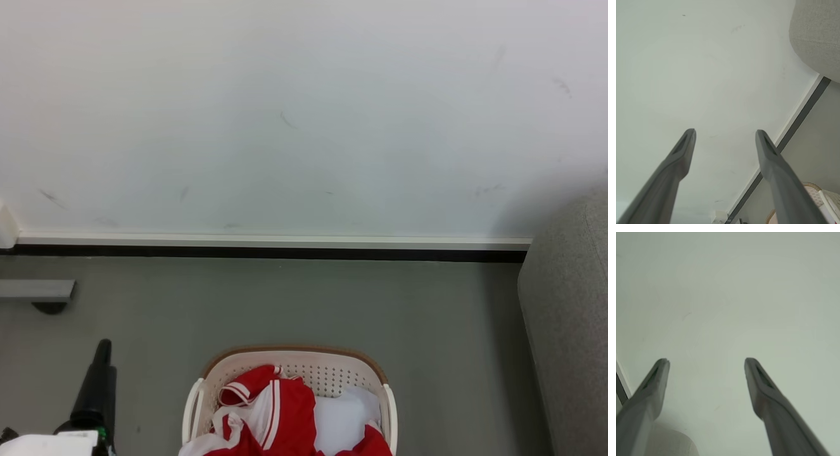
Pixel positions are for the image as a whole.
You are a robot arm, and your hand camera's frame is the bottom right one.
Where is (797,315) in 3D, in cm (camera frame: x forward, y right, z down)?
(62.1, 21.8, -9.2)

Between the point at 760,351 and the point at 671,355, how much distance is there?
326 mm

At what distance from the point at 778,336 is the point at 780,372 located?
0.151 metres

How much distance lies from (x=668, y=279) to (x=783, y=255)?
338mm

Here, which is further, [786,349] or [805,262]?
[786,349]

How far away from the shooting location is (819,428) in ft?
2.817

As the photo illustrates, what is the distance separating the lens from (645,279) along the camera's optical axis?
0.544 metres

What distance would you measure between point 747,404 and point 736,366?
0.642 feet

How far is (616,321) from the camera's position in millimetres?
600

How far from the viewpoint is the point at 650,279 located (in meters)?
0.545

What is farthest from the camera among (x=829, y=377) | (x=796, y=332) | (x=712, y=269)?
(x=829, y=377)

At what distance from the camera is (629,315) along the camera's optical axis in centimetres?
59.2

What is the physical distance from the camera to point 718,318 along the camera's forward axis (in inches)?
24.08

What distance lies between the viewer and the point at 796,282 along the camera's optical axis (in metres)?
0.575

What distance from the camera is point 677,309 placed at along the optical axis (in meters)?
0.592

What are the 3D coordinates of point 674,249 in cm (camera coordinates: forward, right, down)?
(51.4, -15.1, -27.0)

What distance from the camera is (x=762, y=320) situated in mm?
622

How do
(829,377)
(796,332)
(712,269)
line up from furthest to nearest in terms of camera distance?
1. (829,377)
2. (796,332)
3. (712,269)

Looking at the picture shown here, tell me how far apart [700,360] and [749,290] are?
29.7cm

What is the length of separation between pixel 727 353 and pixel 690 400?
28.0 centimetres

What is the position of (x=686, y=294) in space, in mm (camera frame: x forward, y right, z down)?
(572, -131, -155)

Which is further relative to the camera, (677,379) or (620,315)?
(677,379)
